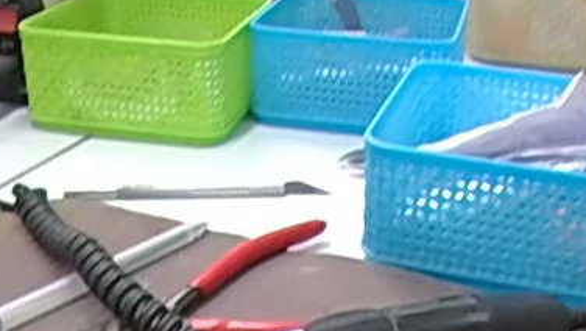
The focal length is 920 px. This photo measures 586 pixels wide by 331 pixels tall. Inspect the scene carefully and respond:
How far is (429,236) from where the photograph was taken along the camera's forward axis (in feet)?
1.325

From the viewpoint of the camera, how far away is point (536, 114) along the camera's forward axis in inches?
16.33

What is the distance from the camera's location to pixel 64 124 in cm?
56.1

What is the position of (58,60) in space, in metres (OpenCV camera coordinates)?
(-0.137, -0.062, 0.547)

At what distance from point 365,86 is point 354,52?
0.022 m

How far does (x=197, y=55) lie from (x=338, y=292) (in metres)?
0.191

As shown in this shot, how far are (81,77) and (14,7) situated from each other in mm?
71

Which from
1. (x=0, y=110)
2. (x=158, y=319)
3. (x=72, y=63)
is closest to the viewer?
(x=158, y=319)

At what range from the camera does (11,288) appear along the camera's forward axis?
0.410 meters

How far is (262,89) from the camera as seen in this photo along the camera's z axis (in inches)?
22.60

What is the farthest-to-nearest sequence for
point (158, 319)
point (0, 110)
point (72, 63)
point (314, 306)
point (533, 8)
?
1. point (533, 8)
2. point (0, 110)
3. point (72, 63)
4. point (314, 306)
5. point (158, 319)

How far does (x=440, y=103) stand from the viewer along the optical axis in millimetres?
507

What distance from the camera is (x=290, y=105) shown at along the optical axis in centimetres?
57.2

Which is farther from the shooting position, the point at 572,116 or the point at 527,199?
the point at 572,116

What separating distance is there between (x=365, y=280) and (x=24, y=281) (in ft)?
0.491

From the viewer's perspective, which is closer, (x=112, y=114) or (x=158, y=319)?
(x=158, y=319)

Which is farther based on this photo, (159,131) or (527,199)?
(159,131)

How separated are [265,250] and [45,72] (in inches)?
7.86

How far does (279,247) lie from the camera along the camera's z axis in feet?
1.440

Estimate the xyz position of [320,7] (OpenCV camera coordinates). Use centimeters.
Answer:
(1.9, -11.1, 64.6)

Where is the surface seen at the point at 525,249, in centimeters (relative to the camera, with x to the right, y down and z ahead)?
(10.0, 3.6, 39.2)

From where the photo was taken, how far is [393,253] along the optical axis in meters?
0.413

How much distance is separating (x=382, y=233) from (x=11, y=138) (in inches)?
10.40
